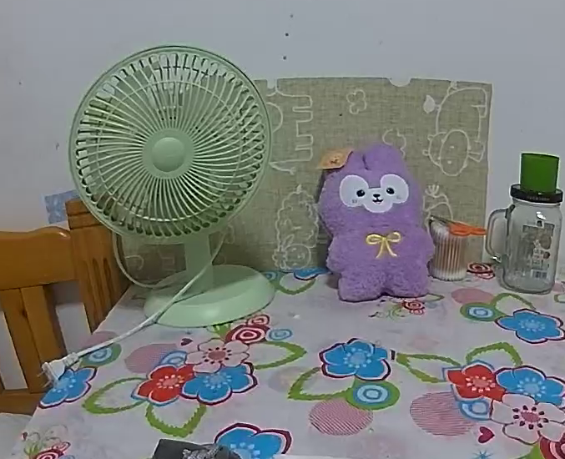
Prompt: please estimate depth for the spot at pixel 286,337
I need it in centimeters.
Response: 55 cm

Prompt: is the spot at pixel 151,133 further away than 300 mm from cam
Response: yes

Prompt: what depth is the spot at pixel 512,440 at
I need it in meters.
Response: 0.35 m

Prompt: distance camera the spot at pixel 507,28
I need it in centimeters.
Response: 68 cm

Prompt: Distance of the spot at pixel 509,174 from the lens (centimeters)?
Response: 74 cm

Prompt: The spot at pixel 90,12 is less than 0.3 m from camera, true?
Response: no

